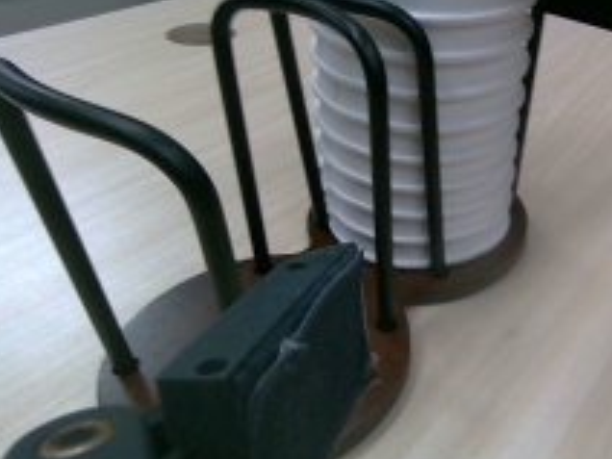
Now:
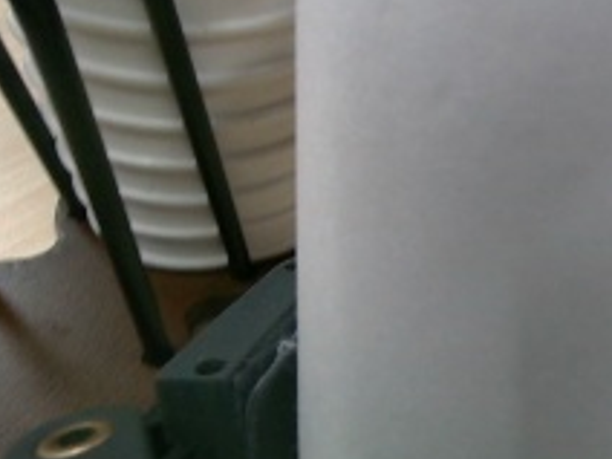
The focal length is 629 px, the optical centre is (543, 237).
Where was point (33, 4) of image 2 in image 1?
[377, 79]
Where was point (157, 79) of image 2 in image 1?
[411, 127]
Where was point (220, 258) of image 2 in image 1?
[424, 260]
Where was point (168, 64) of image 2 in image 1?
[424, 117]
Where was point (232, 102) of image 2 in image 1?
[454, 144]
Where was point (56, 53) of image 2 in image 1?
[381, 108]
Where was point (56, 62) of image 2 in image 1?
[380, 114]
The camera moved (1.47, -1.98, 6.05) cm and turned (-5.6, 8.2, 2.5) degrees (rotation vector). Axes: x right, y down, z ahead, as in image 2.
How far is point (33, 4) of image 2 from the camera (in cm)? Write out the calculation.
Same point in image 1: (377, 79)
Lens distortion: too large to triangulate
Estimated depth ≈ 11.3 cm
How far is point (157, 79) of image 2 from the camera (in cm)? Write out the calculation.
Same point in image 1: (411, 127)
Lens distortion: small
Corrected for the turn = (411, 127) rotated by (5.6, -8.2, -2.5) degrees = (303, 64)
Parallax in x = 303 - 157 = 146 px
Pixels from centre = 303 - 543 = -240 px
Depth = (focal length × move right - pixels from centre × move ahead) / parallax = (629 × 1.47 - (-240) × 6.05) / 146 = (924.63 - (-1452)) / 146 = 2376.63 / 146 = 16.3 cm
